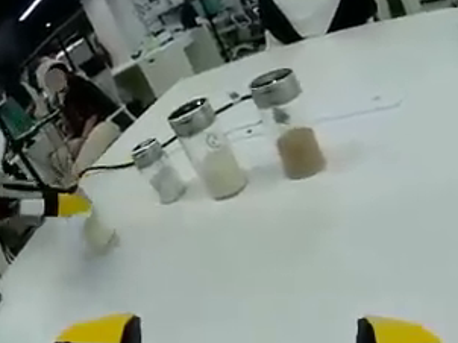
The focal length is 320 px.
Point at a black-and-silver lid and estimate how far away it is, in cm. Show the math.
Pixel: (276, 87)
Edge pixels: (252, 98), (296, 80)
Size in the image = √((296 - 252)² + (98 - 80)²) = 48 px
True size ≈ 5.1 cm
Distance from the camera = focal length · true size / size in the image = 320 · 5.1 / 48 = 34.0 cm
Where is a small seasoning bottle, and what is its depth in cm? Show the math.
Pixel: (149, 155)
Edge pixels: (141, 142), (175, 200)
Size in the image = √((175 - 141)² + (200 - 142)²) = 67 px
True size ≈ 9.5 cm
Distance from the camera = focal length · true size / size in the image = 320 · 9.5 / 67 = 45.4 cm
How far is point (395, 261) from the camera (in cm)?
23.4
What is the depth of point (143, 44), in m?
3.750
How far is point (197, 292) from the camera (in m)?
0.295
